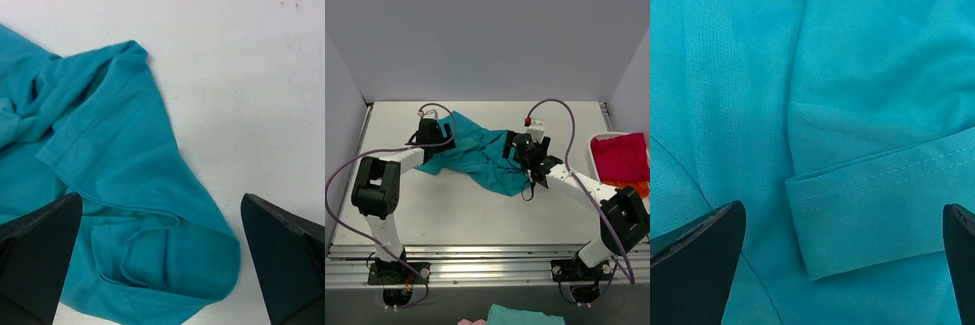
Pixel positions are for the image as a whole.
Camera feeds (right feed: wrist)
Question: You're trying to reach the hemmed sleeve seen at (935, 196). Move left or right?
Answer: Right.

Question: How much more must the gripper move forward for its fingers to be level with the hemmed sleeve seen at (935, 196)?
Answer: 28 mm.

